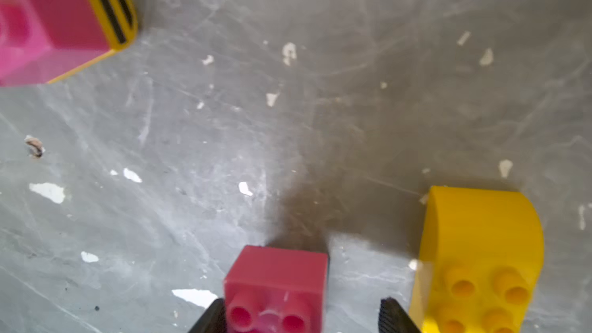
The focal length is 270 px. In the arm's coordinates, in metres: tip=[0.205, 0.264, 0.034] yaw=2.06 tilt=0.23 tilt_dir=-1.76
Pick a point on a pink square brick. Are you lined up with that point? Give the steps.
Pink square brick: pixel (276, 279)
Where the gripper would land: (301, 314)
Error right in the picture ≈ -0.009 m
Error up in the picture ≈ 0.014 m
Picture right, in the arm's axes = (cos(yaw), sin(yaw)) = (cos(2.06), sin(2.06)) = (-0.470, 0.883)
Picture up, in the arm's axes = (-sin(yaw), cos(yaw)) = (-0.883, -0.470)
Move = error right × picture right + error up × picture up = -0.009 × (-0.470, 0.883) + 0.014 × (-0.883, -0.470) = (-0.008, -0.015) m
Goal = tip + move = (0.205, 0.264) + (-0.008, -0.015) = (0.197, 0.249) m
Distance to move = √((-0.008)² + (-0.015)²) = 0.017 m
Lined up (within 0.02 m)? 0.017 < 0.02, so yes
